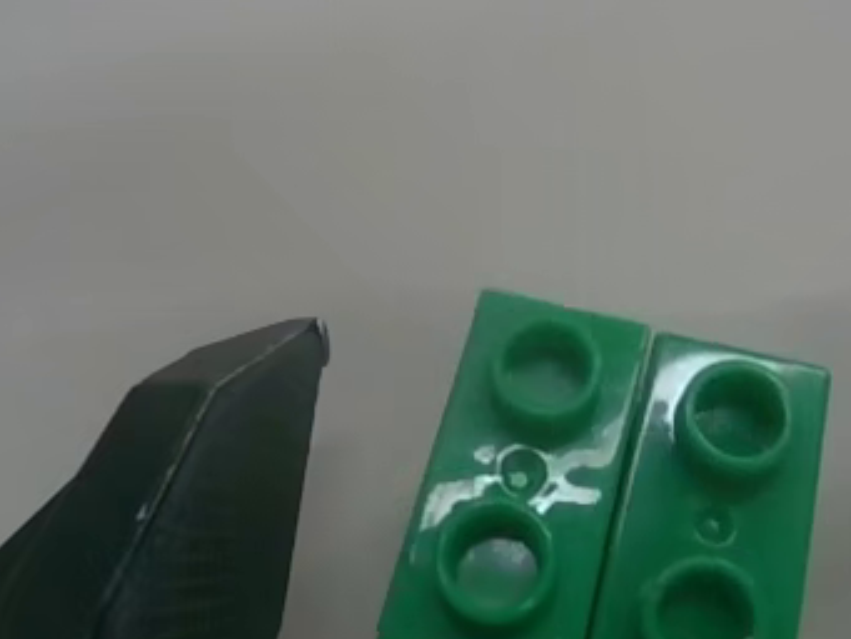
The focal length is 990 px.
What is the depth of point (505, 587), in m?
0.085
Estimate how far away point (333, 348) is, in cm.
11.4
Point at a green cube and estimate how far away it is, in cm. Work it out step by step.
Location: (500, 557)
Edge pixels: (425, 477), (610, 518)
Size in pixels = sqrt((610 - 425)^2 + (518 - 477)^2) = 189 px
Physical size ≈ 1.7 cm
Distance = focal length * physical size / size in pixels = 990 * 1.7 / 189 = 8.9 cm
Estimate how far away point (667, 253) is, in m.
0.120
